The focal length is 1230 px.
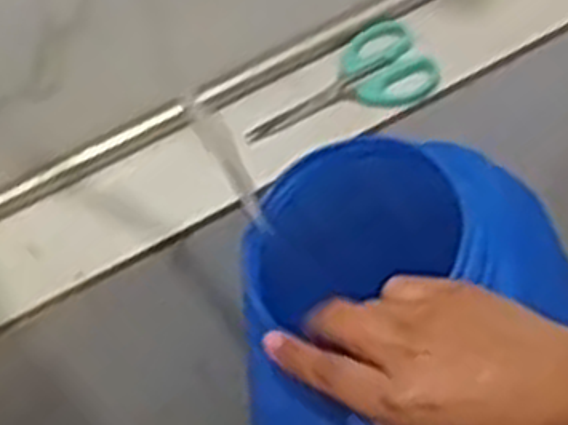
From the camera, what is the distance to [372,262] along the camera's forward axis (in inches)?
24.15

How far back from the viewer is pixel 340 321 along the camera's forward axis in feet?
1.820

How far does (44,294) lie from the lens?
708 mm

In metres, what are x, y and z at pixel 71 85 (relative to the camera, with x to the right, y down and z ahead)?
(-0.123, -0.075, 0.741)

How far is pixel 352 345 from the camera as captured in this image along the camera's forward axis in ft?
1.800

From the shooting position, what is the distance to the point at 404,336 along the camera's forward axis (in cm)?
54.2

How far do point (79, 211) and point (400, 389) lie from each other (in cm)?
28.9

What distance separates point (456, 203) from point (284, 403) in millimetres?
128

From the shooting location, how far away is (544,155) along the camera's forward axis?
1062 mm

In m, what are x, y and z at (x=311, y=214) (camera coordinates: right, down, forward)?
(0.014, 0.001, 0.616)

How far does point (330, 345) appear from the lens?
1.814 feet

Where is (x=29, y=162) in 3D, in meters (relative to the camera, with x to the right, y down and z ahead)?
(-0.149, -0.030, 0.757)

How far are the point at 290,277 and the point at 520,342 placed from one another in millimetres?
132

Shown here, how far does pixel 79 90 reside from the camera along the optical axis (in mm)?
746

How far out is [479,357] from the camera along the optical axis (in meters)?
0.529
